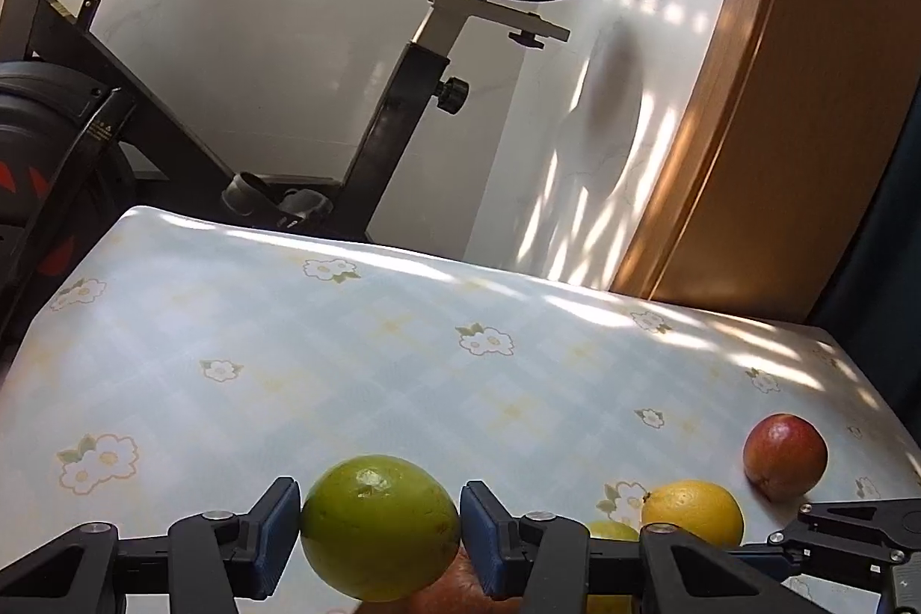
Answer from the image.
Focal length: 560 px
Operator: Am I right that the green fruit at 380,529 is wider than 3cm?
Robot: Yes
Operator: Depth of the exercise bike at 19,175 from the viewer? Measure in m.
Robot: 0.689m
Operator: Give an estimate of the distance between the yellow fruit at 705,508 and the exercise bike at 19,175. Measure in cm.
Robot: 91.3cm
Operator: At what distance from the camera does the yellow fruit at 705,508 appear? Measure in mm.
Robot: 249mm
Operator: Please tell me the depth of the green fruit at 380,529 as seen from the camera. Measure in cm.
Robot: 13.7cm
